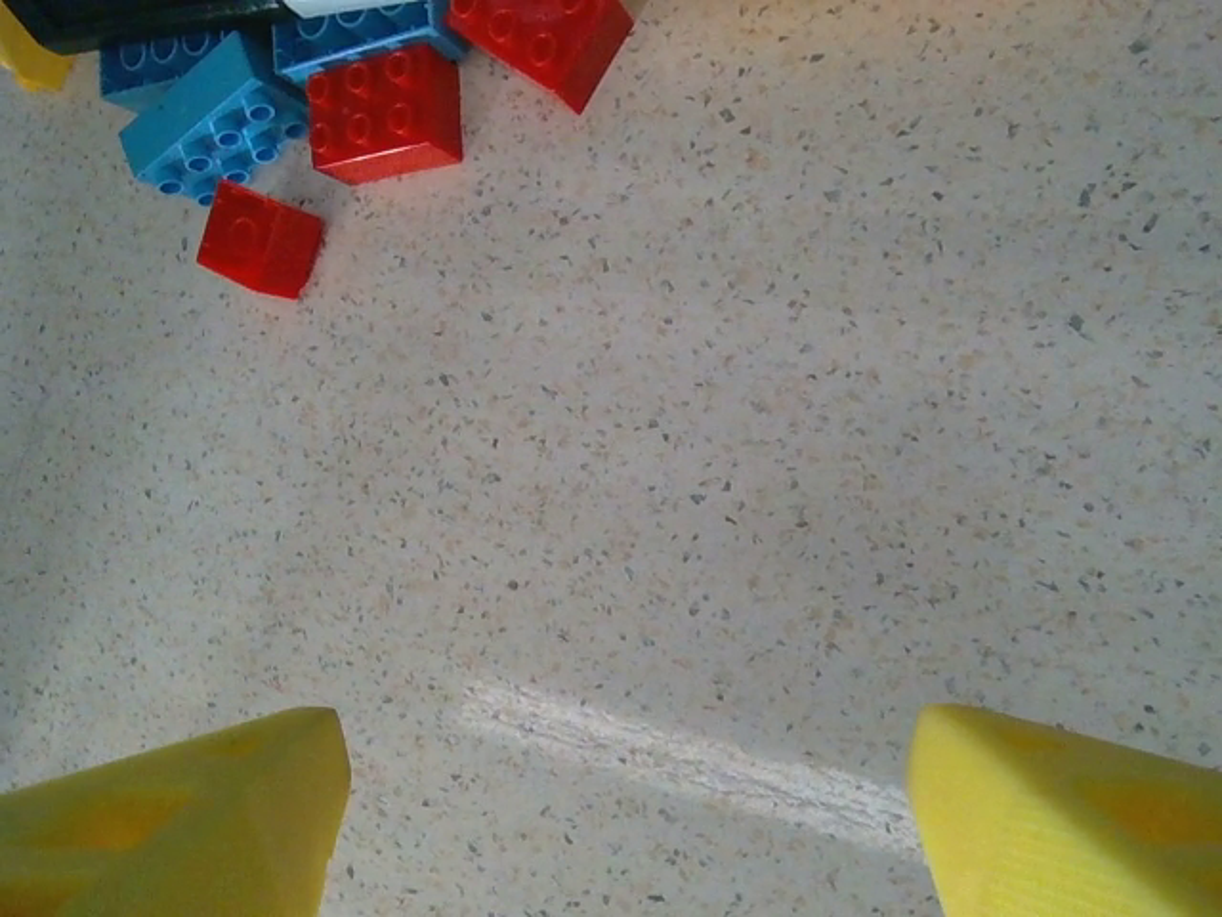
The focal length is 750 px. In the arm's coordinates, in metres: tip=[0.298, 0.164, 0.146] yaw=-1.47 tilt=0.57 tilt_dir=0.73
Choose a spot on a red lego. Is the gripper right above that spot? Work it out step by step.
Red lego: pixel (388, 109)
Where the gripper would land: (786, 577)
Error right in the image: about -0.117 m
Error up in the image: about 0.147 m
Image right, in the arm's axes = (cos(yaw), sin(yaw)) = (cos(-1.47), sin(-1.47)) = (0.101, -0.995)
Image up, in the arm's axes = (-sin(yaw), cos(yaw)) = (0.995, 0.101)
Move = error right * image right + error up * image up = -0.117 * (0.101, -0.995) + 0.147 * (0.995, 0.101) = (0.134, 0.131) m
Target = tip + move = (0.298, 0.164) + (0.134, 0.131) = (0.432, 0.295) m
Distance to move = sqrt(0.134^2 + 0.131^2) = 0.187 m
Lined up (within 0.02 m)? 0.187 >= 0.02, so no
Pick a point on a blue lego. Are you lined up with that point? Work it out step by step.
Blue lego: pixel (222, 123)
Where the gripper would land: (786, 577)
Error right in the image: about -0.183 m
Error up in the image: about 0.152 m
Image right, in the arm's axes = (cos(yaw), sin(yaw)) = (cos(-1.47), sin(-1.47)) = (0.101, -0.995)
Image up, in the arm's axes = (-sin(yaw), cos(yaw)) = (0.995, 0.101)
Move = error right * image right + error up * image up = -0.183 * (0.101, -0.995) + 0.152 * (0.995, 0.101) = (0.133, 0.197) m
Target = tip + move = (0.298, 0.164) + (0.133, 0.197) = (0.431, 0.361) m
Distance to move = sqrt(0.133^2 + 0.197^2) = 0.238 m
Lined up (within 0.02 m)? 0.238 >= 0.02, so no
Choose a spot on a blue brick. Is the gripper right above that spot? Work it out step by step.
Blue brick: pixel (138, 71)
Where the gripper would land: (786, 577)
Error right in the image: about -0.231 m
Error up in the image: about 0.182 m
Image right, in the arm's axes = (cos(yaw), sin(yaw)) = (cos(-1.47), sin(-1.47)) = (0.101, -0.995)
Image up, in the arm's axes = (-sin(yaw), cos(yaw)) = (0.995, 0.101)
Move = error right * image right + error up * image up = -0.231 * (0.101, -0.995) + 0.182 * (0.995, 0.101) = (0.158, 0.248) m
Target = tip + move = (0.298, 0.164) + (0.158, 0.248) = (0.456, 0.412) m
Distance to move = sqrt(0.158^2 + 0.248^2) = 0.294 m
Lined up (within 0.02 m)? 0.294 >= 0.02, so no
